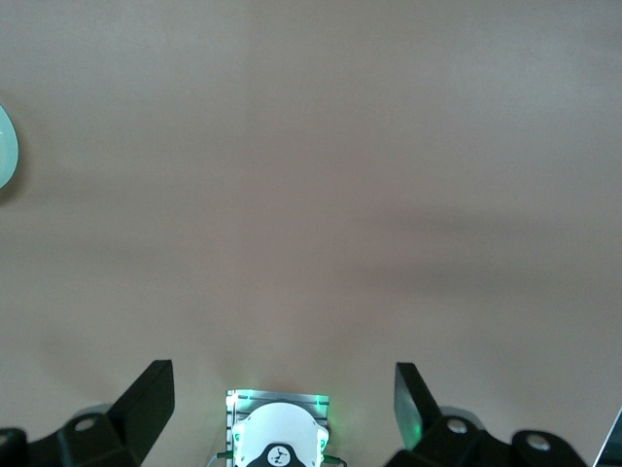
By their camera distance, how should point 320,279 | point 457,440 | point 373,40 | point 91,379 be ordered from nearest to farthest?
point 457,440 → point 373,40 → point 320,279 → point 91,379

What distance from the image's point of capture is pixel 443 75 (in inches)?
21.12

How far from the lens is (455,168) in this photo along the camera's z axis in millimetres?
579

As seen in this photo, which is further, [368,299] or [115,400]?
[115,400]

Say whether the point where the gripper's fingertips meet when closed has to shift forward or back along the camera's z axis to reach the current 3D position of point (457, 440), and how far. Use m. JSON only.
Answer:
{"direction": "back", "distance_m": 0.065}

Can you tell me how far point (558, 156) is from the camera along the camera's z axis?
22.58 inches

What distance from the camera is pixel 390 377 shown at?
70.2cm

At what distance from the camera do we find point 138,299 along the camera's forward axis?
64.8 cm

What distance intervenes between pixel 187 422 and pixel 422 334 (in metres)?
0.488

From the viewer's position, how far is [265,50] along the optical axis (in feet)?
1.720

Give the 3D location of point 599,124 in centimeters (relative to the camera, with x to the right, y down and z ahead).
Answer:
(42.9, -16.6, 55.9)

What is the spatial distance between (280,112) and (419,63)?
21.0cm

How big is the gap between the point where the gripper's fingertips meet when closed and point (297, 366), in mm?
560

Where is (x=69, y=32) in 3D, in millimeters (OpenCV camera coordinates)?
(-338, -280, 516)

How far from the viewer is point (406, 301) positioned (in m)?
0.651

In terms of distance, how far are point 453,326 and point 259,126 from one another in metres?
0.474

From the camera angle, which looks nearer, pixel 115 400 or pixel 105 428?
pixel 105 428

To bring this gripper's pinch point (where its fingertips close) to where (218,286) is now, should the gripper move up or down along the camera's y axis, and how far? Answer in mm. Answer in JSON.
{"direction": "down", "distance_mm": 28}

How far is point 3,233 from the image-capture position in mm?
608

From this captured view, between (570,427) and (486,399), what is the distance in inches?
7.59

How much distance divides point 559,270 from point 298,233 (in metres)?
0.448

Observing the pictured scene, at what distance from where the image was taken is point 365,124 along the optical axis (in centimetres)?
55.7

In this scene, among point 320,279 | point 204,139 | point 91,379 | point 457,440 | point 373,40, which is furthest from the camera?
point 91,379

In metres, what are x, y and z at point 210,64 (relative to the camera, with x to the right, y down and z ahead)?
(-0.146, -0.241, 0.530)

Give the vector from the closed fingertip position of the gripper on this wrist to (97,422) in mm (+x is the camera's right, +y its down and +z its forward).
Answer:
(-51, -6, -57)

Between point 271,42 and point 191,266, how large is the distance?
0.367 meters

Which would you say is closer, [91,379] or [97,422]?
[97,422]
